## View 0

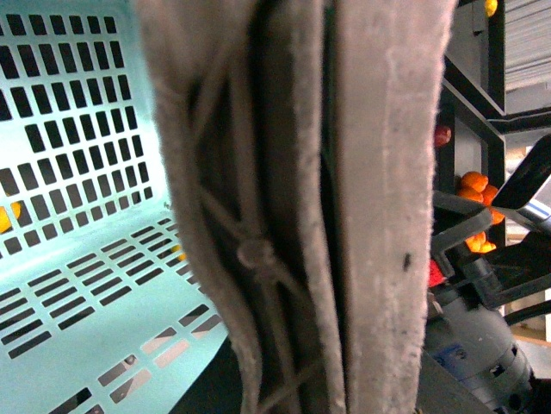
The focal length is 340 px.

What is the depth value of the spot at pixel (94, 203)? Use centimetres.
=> It's 31.1 centimeters away.
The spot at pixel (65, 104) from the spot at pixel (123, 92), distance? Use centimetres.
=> Straight line: 4.9 centimeters.
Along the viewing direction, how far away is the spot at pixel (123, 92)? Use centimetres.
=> About 30.2 centimeters.
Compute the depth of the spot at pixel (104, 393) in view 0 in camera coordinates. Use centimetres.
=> It's 20.4 centimeters away.
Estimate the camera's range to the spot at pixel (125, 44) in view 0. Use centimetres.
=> Close to 29.3 centimeters.
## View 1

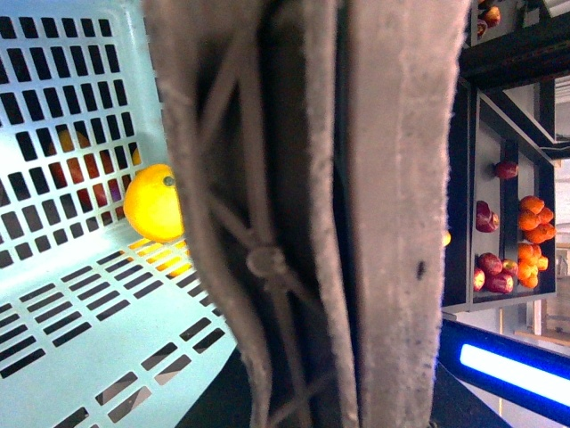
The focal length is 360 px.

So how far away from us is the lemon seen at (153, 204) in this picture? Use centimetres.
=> 28.2 centimeters, roughly.
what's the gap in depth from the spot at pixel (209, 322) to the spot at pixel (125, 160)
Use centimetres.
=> Estimated 5.2 centimeters.
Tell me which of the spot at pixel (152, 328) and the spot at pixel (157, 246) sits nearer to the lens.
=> That's the spot at pixel (152, 328).
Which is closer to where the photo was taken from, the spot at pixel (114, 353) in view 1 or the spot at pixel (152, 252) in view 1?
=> Going with the spot at pixel (114, 353) in view 1.
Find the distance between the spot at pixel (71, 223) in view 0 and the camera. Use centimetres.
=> The spot at pixel (71, 223) in view 0 sits about 30.1 centimeters away.
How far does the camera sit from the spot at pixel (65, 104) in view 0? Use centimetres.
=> 27.1 centimeters.
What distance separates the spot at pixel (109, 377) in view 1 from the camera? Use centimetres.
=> The camera is 20.8 centimeters from the spot at pixel (109, 377) in view 1.
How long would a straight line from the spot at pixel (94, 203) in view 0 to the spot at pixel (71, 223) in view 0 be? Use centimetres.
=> I'd say 2.6 centimeters.
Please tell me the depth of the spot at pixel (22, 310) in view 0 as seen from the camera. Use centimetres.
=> 25.7 centimeters or so.
